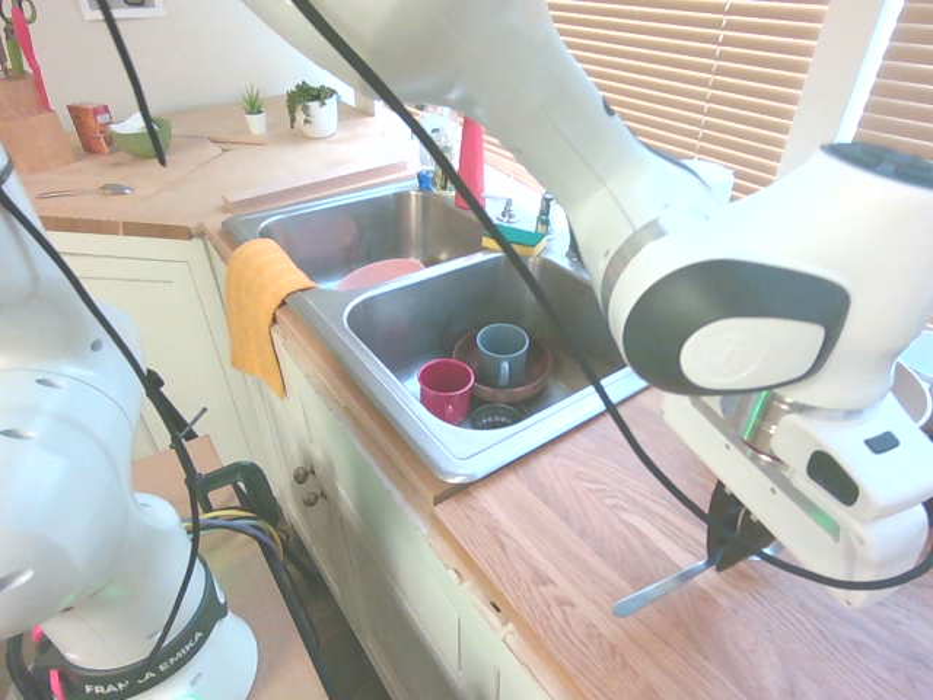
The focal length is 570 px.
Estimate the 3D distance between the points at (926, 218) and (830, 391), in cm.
10.3
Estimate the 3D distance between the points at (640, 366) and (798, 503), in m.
0.171
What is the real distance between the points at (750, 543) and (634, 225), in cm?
27.5
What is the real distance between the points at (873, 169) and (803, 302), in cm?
7.0
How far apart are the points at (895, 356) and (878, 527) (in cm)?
9.8
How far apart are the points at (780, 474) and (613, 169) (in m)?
0.233
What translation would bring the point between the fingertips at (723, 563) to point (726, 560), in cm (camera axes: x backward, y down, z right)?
2.2, -1.1, -0.7
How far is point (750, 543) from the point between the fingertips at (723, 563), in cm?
6.5
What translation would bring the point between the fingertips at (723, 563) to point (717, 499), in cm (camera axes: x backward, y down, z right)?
3.0, -6.3, -1.8
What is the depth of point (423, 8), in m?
0.193
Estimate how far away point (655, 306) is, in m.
0.285
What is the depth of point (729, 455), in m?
0.426
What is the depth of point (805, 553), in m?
0.378
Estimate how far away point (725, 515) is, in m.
0.459
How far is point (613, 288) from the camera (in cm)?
31.9
